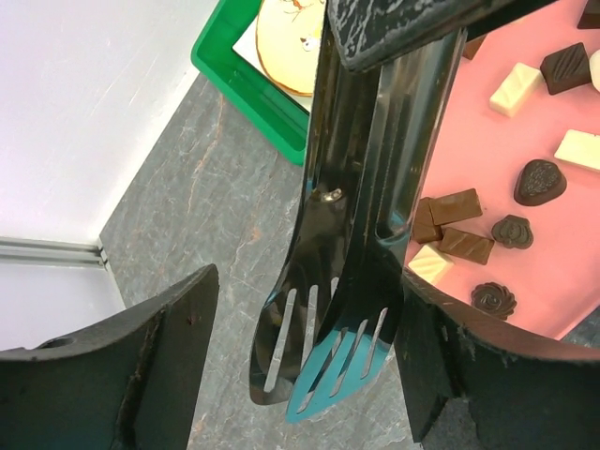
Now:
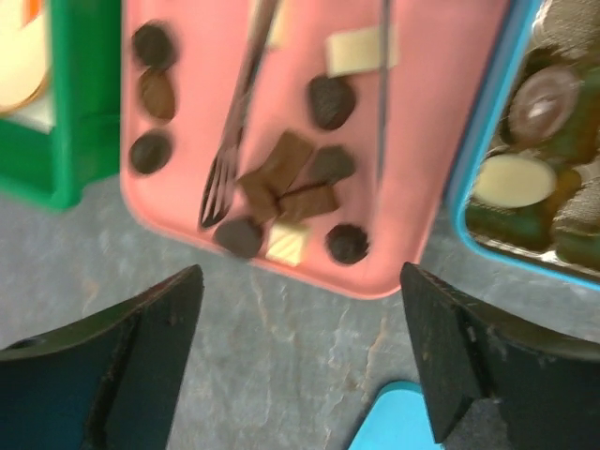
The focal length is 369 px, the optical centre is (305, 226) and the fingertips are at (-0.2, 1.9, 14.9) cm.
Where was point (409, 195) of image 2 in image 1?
[569, 287]
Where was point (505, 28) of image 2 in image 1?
out of view
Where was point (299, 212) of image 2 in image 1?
[453, 246]
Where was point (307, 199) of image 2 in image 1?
[465, 240]
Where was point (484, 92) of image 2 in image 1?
out of view
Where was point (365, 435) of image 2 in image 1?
out of view
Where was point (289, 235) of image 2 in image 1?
[433, 258]
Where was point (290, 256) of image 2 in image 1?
[424, 274]
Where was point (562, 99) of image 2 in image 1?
out of view
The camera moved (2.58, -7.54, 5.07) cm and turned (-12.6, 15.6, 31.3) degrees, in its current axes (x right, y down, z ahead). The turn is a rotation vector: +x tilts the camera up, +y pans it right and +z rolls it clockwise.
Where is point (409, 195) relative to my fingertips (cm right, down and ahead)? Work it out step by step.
Match in image 1: (569, 287)
Lens distortion: small
With the camera's turn undone = (569, 287) rotated by (12.6, -15.6, -31.3) degrees = (421, 102)
Parallax in y = 102 - 195 = -93 px
Pixels from centre = 102 - 226 = -124 px
Depth = (focal length * move down - pixels from centre * move ahead) / parallax = (369 * (-7.54) - (-124) * 5.07) / (-93) = (-2782.26 - (-628.68)) / (-93) = -2153.58 / (-93) = 23.2 cm
Right of the camera = (x - centre x) * depth / focal length = (409 - 305) * 23.2 / 369 = 6.5 cm
Down from the camera = (y - centre y) * depth / focal length = (195 - 226) * 23.2 / 369 = -1.9 cm
From the fingertips = (right, down, depth) - fingertips = (6.5, -1.9, 23.2) - (-0.2, 1.9, 14.9) = (6.7, -3.8, 8.3) cm
Between the fingers? no
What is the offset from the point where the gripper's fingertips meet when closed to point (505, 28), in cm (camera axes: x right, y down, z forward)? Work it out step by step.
Match in image 1: out of view, so can't triangulate
Depth ~ 17.0 cm
Right of the camera ~ 9.4 cm
Down from the camera ~ -9.3 cm
From the fingertips = (right, down, depth) - fingertips = (9.4, -9.3, 17.0) - (-0.2, 1.9, 14.9) = (9.6, -11.2, 2.1) cm
Between the fingers? no
